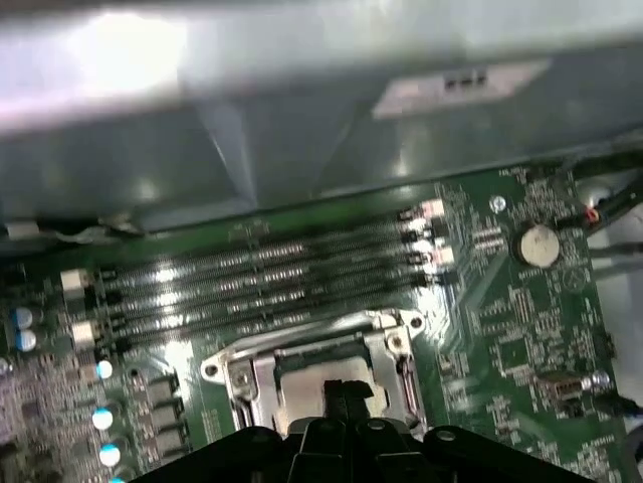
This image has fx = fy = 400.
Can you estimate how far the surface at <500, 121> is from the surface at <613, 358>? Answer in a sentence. The surface at <613, 358> and the surface at <500, 121> are 15.5 centimeters apart.
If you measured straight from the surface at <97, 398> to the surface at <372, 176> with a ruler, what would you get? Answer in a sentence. A straight line from the surface at <97, 398> to the surface at <372, 176> would be 14.6 centimeters long.
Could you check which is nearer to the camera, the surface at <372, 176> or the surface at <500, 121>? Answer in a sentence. Between the surface at <372, 176> and the surface at <500, 121>, the one more in the foreground is the surface at <500, 121>.
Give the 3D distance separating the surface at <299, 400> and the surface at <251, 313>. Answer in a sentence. In the real scene, the surface at <299, 400> and the surface at <251, 313> are separated by 4.3 centimeters, point to point.
